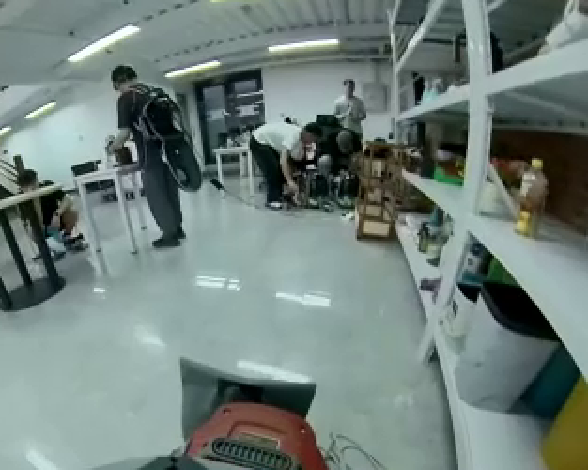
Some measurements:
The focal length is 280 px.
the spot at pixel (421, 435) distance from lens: 81 cm
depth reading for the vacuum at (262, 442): 32 cm
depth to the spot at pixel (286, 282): 174 cm
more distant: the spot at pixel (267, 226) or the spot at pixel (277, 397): The spot at pixel (267, 226)
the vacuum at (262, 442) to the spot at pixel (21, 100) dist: 696 cm
